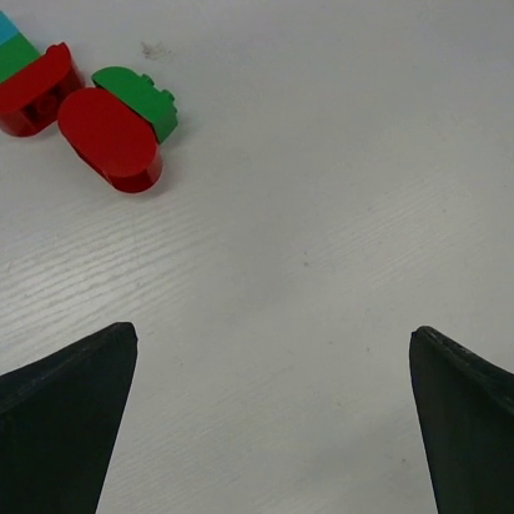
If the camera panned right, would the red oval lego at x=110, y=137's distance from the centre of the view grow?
yes

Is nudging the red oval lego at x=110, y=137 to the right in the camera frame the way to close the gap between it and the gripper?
yes

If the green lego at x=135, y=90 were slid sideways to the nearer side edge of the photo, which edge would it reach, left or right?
left

